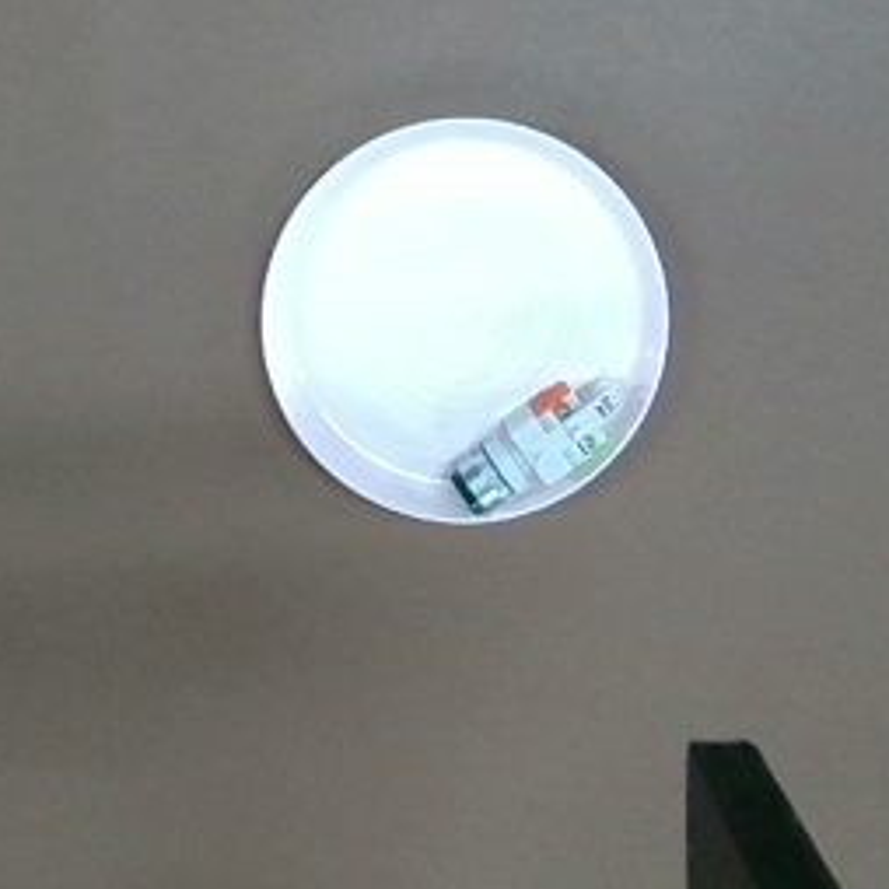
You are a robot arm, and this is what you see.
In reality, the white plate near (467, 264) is 184 millimeters wide.
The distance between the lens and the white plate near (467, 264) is 629 millimeters.
